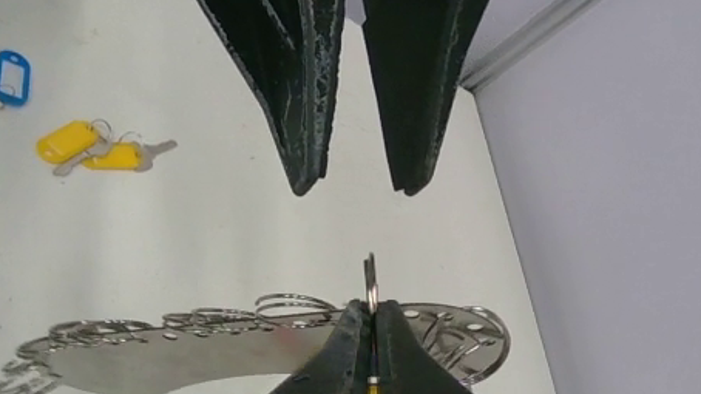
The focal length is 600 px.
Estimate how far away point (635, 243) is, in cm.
74.5
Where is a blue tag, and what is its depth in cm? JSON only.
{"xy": [13, 71], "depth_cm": 42.3}
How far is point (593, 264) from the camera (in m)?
0.78
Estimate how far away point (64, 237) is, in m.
0.40
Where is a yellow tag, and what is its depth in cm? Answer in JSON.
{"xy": [64, 144], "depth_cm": 42.1}
